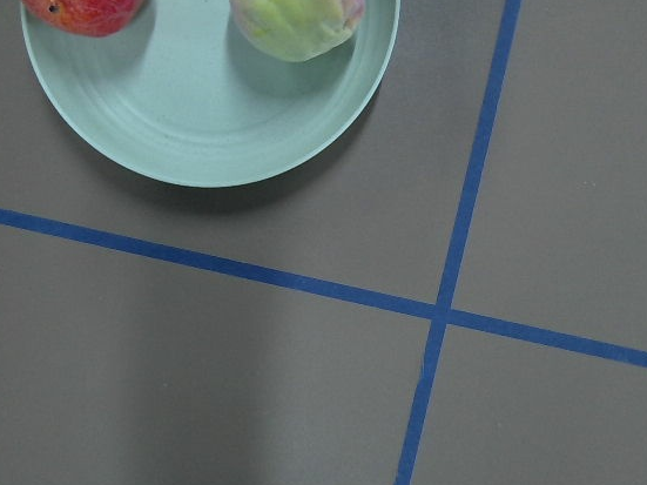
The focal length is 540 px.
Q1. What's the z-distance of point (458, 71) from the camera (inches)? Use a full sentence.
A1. Point (458, 71) appears at a camera distance of 14.2 inches.

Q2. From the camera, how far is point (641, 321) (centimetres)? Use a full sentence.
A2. In this image, the depth of point (641, 321) is roughly 36.3 centimetres.

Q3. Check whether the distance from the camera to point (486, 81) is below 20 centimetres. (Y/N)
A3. N

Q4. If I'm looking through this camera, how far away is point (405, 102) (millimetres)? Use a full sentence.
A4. Along the camera's viewing axis, point (405, 102) is 358 millimetres out.

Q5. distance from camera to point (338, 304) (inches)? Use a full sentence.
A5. Measured from the camera, point (338, 304) is 14.1 inches away.

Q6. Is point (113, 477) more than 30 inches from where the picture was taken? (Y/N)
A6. N

